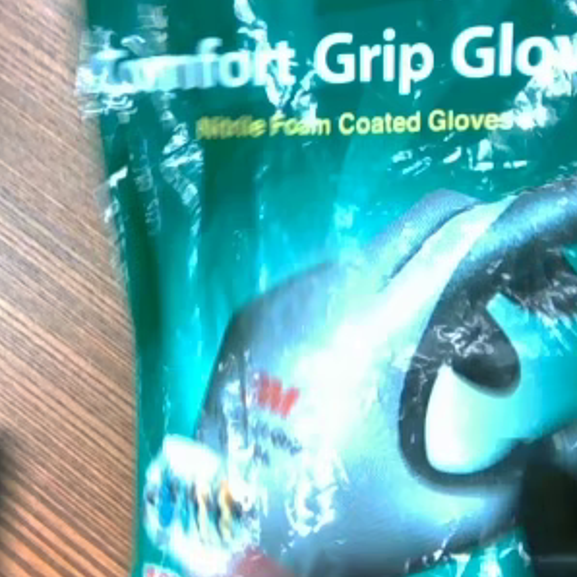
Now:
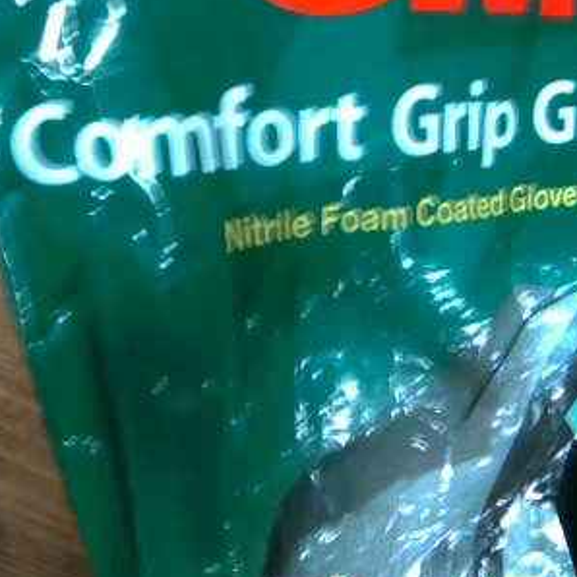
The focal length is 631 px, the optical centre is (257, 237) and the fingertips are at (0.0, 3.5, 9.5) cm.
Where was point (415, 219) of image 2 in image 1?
[337, 128]
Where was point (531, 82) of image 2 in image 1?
[446, 28]
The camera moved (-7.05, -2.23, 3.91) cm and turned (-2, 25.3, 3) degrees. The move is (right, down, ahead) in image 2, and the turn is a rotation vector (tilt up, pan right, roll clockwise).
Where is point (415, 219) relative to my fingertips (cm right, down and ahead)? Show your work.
Same point in image 1: (337, 128)
Lens distortion: small
Corrected for the turn = (337, 128) rotated by (2, -25.3, -3) degrees = (44, 103)
Shift in x = 44 - 415 = -371 px
Pixels from centre = 44 - 257 = -213 px
Depth = (focal length * move right - pixels from centre * move ahead) / shift = (631 * (-7.05) - (-213) * 3.91) / (-371) = (-4448.55 - (-832.83)) / (-371) = -3615.72 / (-371) = 9.7 cm
Right of the camera = (x - centre x) * depth / focal length = (415 - 257) * 9.7 / 631 = 2.4 cm
Down from the camera = (y - centre y) * depth / focal length = (219 - 237) * 9.7 / 631 = -0.3 cm
From the fingertips = (right, down, depth) - fingertips = (2.4, -0.3, 9.7) - (0.0, 3.5, 9.5) = (2.4, -3.8, 0.2) cm
Between the fingers? no
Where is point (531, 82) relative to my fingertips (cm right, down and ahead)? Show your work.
Same point in image 1: (446, 28)
Lens distortion: small
Corrected for the turn = (446, 28) rotated by (2, -25.3, -3) degrees = (150, 7)
Shift in x = 150 - 531 = -381 px
Pixels from centre = 150 - 257 = -107 px
Depth = (focal length * move right - pixels from centre * move ahead) / shift = (631 * (-7.05) - (-107) * 3.91) / (-381) = (-4448.55 - (-418.37)) / (-381) = -4030.18 / (-381) = 10.6 cm
Right of the camera = (x - centre x) * depth / focal length = (531 - 257) * 10.6 / 631 = 4.6 cm
Down from the camera = (y - centre y) * depth / focal length = (82 - 237) * 10.6 / 631 = -2.6 cm
From the fingertips = (right, down, depth) - fingertips = (4.6, -2.6, 10.6) - (0.0, 3.5, 9.5) = (4.6, -6.1, 1.1) cm
Between the fingers? no
